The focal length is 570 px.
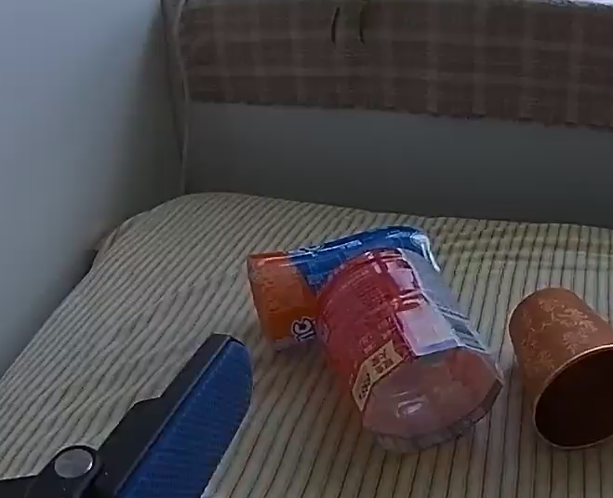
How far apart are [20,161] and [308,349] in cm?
30.1

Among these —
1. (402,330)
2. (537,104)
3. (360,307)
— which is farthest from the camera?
(537,104)

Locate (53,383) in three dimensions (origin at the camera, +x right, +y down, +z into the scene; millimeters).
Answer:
(-182, 94, 368)

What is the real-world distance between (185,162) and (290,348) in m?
0.39

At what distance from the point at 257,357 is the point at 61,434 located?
0.469 ft

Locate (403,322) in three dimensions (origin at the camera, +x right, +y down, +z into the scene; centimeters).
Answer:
(4.7, 3.6, 28.0)

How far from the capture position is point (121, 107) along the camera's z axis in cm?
58.3

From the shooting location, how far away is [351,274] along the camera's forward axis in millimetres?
320

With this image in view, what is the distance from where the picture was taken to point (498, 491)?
0.27 m

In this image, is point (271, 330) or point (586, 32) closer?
point (271, 330)

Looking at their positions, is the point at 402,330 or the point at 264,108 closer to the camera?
the point at 402,330

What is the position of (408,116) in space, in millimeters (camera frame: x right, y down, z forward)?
(104, -137, 576)

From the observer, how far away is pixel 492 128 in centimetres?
55.0

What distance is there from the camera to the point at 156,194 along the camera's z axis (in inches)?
26.41

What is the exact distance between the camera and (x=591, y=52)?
477 millimetres

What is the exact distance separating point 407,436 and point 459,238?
22.5 cm

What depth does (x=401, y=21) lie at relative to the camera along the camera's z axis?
0.53m

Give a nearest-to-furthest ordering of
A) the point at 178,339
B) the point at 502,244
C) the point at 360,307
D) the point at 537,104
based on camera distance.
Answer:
the point at 360,307 < the point at 178,339 < the point at 502,244 < the point at 537,104

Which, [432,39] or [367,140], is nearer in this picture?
[432,39]

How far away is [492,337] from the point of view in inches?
14.52

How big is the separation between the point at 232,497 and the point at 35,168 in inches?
13.49

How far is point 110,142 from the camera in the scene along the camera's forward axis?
577 millimetres

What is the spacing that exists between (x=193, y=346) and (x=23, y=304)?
20.6 centimetres
